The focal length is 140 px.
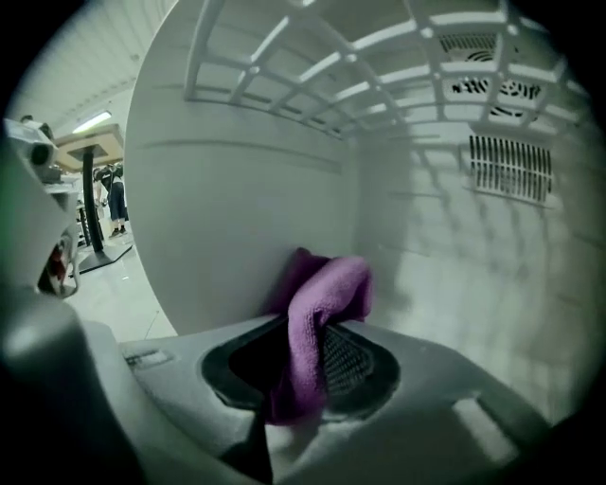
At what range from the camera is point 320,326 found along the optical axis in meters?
0.09

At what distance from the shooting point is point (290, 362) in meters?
0.09

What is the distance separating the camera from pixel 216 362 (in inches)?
1.66

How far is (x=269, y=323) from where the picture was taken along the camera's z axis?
8.5cm

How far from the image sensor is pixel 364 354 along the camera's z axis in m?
0.06
